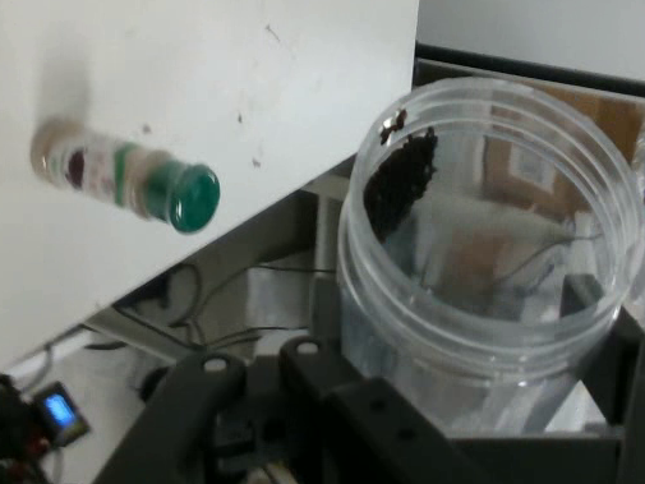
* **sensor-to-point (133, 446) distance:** 11.8 cm
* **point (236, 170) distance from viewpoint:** 59.1 cm
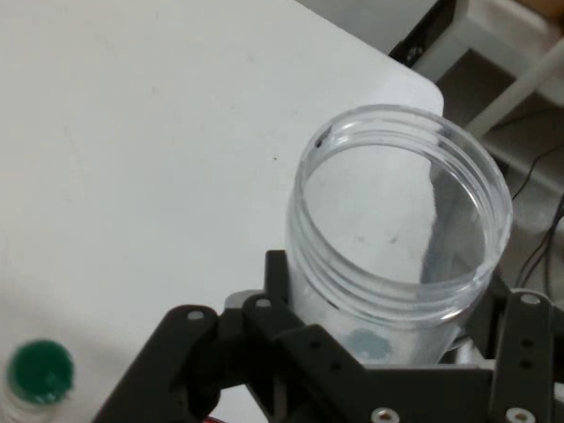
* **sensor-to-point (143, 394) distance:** 11.1 cm
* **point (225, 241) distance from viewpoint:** 54.0 cm
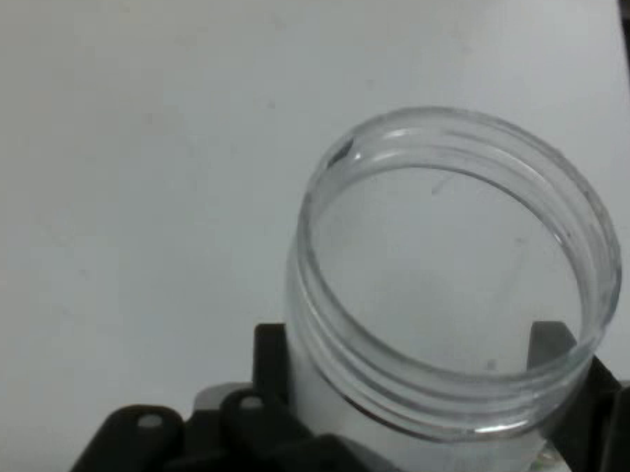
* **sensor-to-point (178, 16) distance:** 63.6 cm
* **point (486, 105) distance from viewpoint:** 62.1 cm
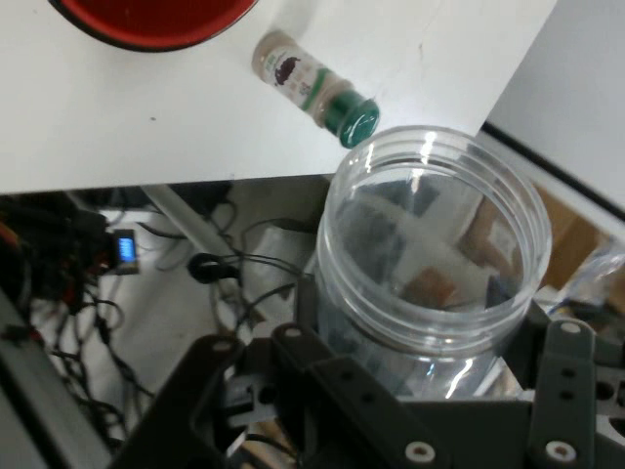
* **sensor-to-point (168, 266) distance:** 142.0 cm
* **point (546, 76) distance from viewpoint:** 108.5 cm
